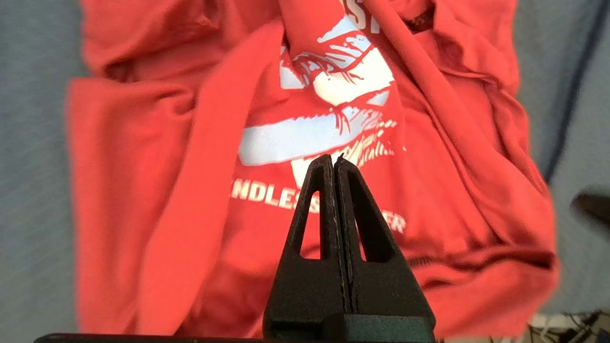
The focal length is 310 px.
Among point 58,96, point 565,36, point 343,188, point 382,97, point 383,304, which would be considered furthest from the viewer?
point 565,36

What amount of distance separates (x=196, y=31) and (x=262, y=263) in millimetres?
151

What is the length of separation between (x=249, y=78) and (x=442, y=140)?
158 millimetres

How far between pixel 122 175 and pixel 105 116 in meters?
0.033

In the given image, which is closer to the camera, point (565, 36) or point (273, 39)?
point (273, 39)

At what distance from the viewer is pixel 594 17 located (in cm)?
27.3

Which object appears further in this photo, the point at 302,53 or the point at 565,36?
the point at 565,36

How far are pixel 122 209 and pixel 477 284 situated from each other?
0.243m

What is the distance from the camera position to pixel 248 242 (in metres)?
0.202

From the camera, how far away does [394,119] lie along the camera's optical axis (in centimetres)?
21.8

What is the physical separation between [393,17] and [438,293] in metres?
0.191

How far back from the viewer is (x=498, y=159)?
0.791 feet

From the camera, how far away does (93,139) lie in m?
0.165

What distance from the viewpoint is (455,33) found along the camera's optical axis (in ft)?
0.736

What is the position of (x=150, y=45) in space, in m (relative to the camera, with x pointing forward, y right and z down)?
(0.176, -0.089, -0.074)

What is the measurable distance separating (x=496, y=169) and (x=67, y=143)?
11.32 inches

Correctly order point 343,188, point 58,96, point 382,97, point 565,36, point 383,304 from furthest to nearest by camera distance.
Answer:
point 565,36, point 382,97, point 58,96, point 343,188, point 383,304

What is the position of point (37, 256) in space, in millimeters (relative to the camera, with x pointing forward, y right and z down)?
(165, -144, 43)

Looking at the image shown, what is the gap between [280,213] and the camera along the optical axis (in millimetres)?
205

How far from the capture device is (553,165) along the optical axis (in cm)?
27.8

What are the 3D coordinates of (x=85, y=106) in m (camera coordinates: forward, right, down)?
(0.162, -0.116, -0.036)

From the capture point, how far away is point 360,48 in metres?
0.202

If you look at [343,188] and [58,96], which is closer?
[343,188]
